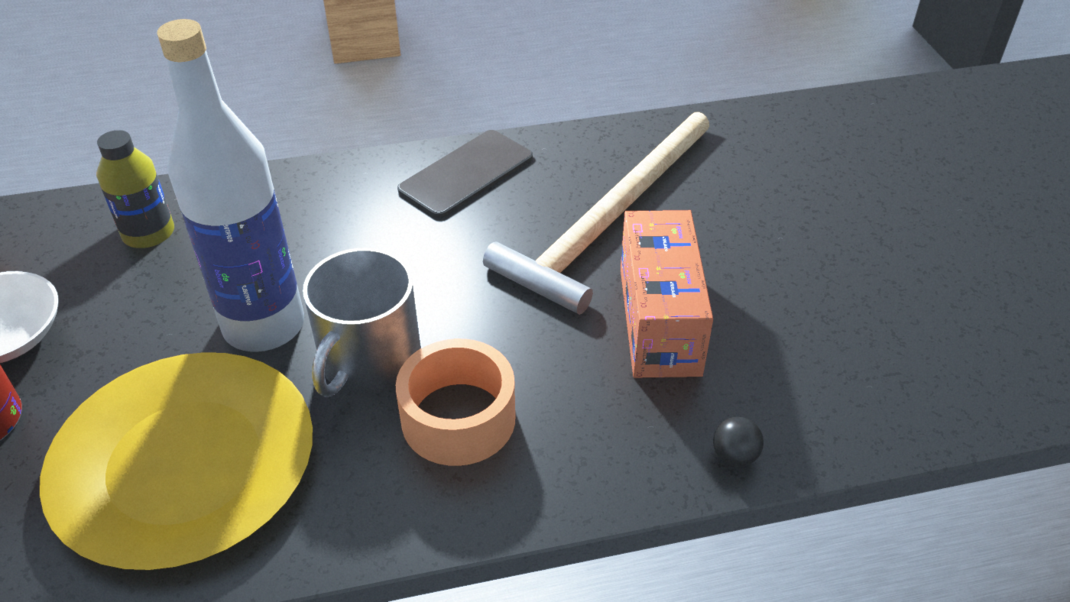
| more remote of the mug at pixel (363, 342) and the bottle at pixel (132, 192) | The bottle. |
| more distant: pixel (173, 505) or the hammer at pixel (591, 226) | The hammer at pixel (591, 226). |
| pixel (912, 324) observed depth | 91.0 centimeters. |
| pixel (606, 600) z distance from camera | 162.4 centimeters. |
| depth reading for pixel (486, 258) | 94.6 centimeters. |
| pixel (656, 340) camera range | 83.0 centimeters. |
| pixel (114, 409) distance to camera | 82.7 centimeters. |
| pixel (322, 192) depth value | 104.7 centimeters. |
